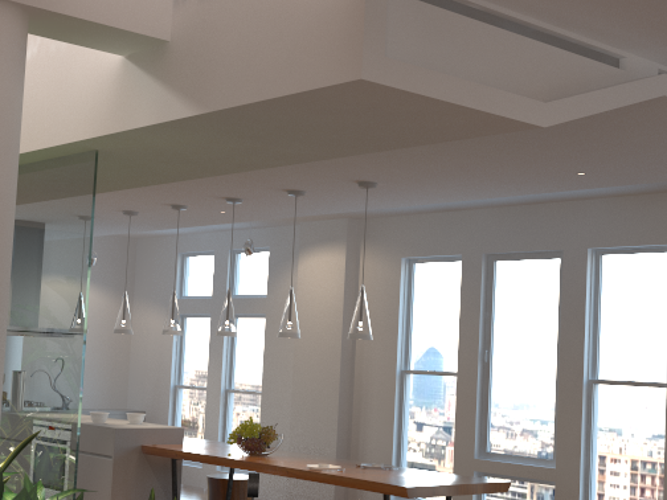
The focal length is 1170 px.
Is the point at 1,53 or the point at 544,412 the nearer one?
the point at 1,53

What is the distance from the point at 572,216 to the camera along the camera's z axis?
8942 millimetres

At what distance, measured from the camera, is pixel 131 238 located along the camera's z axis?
1383 centimetres

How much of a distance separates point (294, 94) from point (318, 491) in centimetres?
736

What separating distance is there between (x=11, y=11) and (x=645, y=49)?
243cm

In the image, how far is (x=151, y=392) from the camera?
13320 mm

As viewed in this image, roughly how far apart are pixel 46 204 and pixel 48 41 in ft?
2.42

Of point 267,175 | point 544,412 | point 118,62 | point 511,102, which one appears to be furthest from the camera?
point 544,412

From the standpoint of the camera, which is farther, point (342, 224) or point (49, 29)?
point (342, 224)

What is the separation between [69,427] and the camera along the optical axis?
5.13 meters

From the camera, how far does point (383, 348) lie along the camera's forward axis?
10438 millimetres

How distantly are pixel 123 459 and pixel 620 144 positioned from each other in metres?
4.71

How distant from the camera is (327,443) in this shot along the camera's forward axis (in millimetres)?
10698

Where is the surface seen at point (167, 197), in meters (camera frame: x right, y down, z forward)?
(-1.20, -0.38, 8.65)

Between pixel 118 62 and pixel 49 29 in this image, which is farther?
pixel 118 62

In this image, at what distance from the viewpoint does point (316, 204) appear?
337 inches

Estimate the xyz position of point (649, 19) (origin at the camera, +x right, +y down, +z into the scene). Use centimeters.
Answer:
(116, -85, 428)

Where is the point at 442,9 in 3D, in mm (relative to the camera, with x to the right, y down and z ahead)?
(378, -829, 4055)

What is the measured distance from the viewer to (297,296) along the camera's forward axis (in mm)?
11259

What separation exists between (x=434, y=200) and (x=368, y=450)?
10.7ft

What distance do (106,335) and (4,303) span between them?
960cm

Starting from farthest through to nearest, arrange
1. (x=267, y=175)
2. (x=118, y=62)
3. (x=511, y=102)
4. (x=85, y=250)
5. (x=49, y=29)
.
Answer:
1. (x=267, y=175)
2. (x=85, y=250)
3. (x=118, y=62)
4. (x=49, y=29)
5. (x=511, y=102)

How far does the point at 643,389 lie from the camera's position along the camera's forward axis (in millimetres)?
8371
